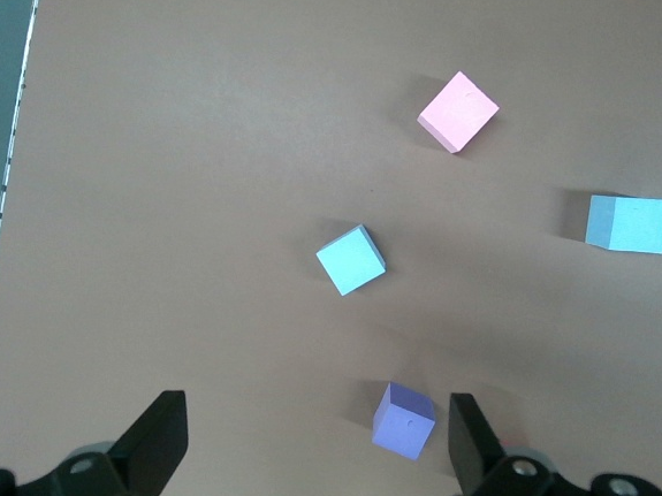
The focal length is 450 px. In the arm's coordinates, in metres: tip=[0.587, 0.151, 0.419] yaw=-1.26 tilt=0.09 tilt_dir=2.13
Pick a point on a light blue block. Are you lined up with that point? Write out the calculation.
Light blue block: at (350, 259)
Spot straight below the gripper: (363, 268)
Gap right in the image ~ -0.015 m
Gap up in the image ~ 0.011 m
Image right, in the arm's axes = (cos(yaw), sin(yaw)) = (cos(-1.26), sin(-1.26)) = (0.306, -0.952)
Image up, in the arm's axes = (-sin(yaw), cos(yaw)) = (0.952, 0.306)
Move = gap right * image right + gap up * image up = -0.015 * (0.306, -0.952) + 0.011 * (0.952, 0.306) = (0.006, 0.018) m
Target = tip + move = (0.587, 0.151) + (0.006, 0.018) = (0.593, 0.169) m
Distance to move = sqrt(0.006**2 + 0.018**2) = 0.019 m
Lined up (within 0.02 m)? 0.019 < 0.02, so yes
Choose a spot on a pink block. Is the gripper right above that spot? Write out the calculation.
Pink block: at (455, 115)
Spot straight below the gripper: (363, 268)
Gap right in the image ~ 0.104 m
Gap up in the image ~ 0.171 m
Image right, in the arm's axes = (cos(yaw), sin(yaw)) = (cos(-1.26), sin(-1.26)) = (0.306, -0.952)
Image up, in the arm's axes = (-sin(yaw), cos(yaw)) = (0.952, 0.306)
Move = gap right * image right + gap up * image up = 0.104 * (0.306, -0.952) + 0.171 * (0.952, 0.306) = (0.195, -0.047) m
Target = tip + move = (0.587, 0.151) + (0.195, -0.047) = (0.782, 0.104) m
Distance to move = sqrt(0.195**2 + (-0.047)**2) = 0.201 m
Lined up (within 0.02 m)? 0.201 >= 0.02, so no
